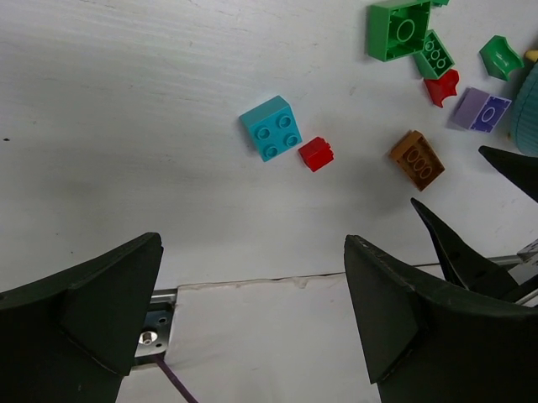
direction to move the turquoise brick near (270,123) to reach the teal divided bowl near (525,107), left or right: right
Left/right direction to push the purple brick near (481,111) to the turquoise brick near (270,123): left.
